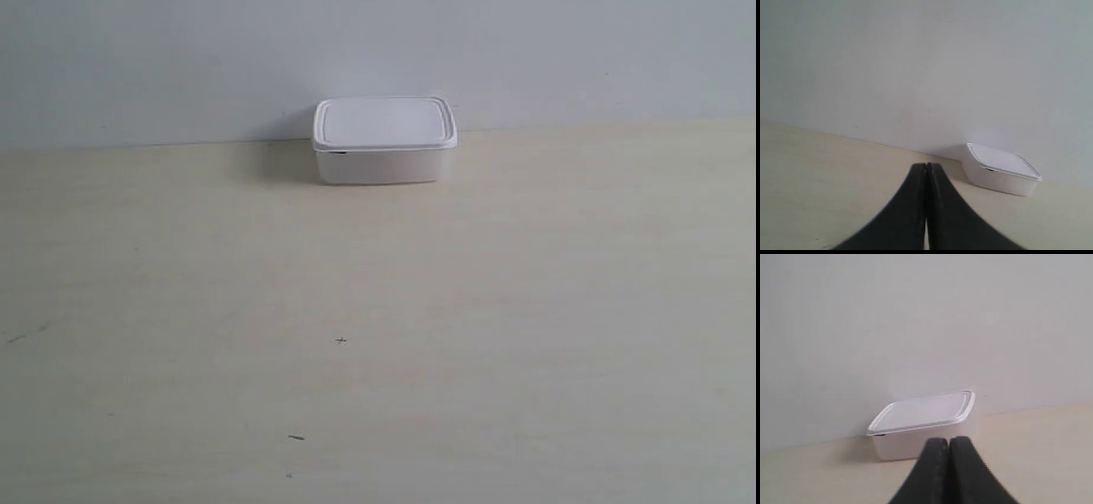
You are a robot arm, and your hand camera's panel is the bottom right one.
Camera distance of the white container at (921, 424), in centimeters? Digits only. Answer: 66.5
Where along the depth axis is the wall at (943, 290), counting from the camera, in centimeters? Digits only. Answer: 69.9
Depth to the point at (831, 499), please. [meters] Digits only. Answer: 0.640
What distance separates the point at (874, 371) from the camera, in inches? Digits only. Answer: 31.4
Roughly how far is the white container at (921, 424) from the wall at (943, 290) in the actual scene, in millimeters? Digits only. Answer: 250
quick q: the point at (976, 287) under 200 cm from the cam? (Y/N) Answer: Y
